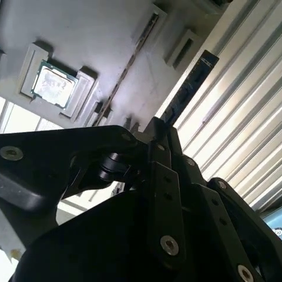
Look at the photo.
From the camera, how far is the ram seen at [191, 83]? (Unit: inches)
Its depth is about 5.5 inches.
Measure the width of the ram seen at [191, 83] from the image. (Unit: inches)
Roughly 0.4 inches.
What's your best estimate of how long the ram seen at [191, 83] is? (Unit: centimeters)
4.9 centimeters end to end.
